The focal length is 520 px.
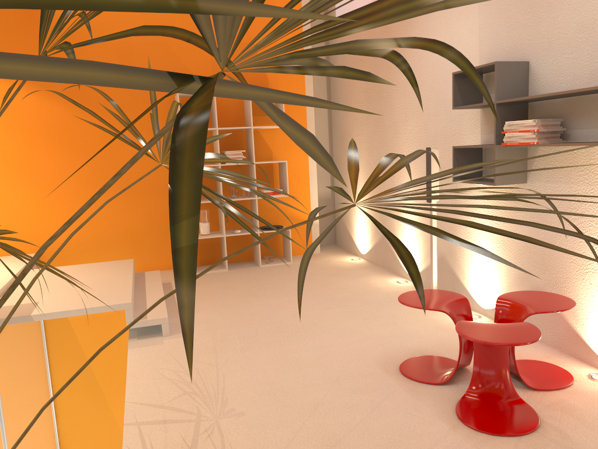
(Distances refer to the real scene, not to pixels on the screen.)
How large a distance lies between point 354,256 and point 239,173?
14.9 feet

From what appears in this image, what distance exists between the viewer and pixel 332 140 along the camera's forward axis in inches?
278

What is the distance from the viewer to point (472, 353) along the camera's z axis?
9.95 feet

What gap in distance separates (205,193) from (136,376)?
6.83ft

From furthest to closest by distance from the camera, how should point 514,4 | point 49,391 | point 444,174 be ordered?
point 49,391 → point 514,4 → point 444,174

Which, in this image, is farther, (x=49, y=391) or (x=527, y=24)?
(x=49, y=391)

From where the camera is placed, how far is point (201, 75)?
19.6 ft

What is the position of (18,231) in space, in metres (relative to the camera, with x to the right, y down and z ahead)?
(-3.04, 0.08, 5.62)

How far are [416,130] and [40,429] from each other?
4771 mm

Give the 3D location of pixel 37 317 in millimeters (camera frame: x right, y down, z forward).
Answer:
(-1838, 655, 3643)

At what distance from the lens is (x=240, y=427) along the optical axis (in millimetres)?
2594

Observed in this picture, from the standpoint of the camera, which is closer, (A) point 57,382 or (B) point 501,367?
(B) point 501,367

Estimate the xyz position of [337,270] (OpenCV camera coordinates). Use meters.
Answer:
(0.43, 0.51, 5.72)

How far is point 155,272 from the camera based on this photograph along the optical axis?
5402 mm

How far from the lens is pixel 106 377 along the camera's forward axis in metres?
6.10

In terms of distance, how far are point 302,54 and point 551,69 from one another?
10.1 ft

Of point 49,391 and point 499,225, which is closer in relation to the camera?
point 499,225

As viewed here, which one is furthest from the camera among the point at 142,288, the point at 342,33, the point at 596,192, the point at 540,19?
the point at 142,288

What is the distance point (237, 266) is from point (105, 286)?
80.6 inches

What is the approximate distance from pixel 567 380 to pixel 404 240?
2437mm

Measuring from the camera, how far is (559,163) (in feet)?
10.4

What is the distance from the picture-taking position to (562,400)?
271 centimetres

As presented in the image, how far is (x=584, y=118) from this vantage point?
9.76 ft
